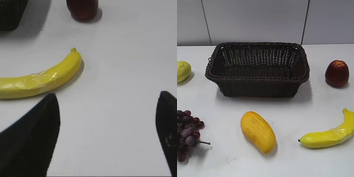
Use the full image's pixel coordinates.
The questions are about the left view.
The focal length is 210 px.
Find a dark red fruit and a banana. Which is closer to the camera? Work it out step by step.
Dark red fruit: pixel (82, 0), depth: about 45.7 cm
Banana: pixel (33, 80), depth: about 36.0 cm
Compare the depths: 36.0 < 45.7
Closer: banana
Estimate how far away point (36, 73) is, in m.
0.373
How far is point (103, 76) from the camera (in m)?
0.406
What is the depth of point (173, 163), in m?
0.099
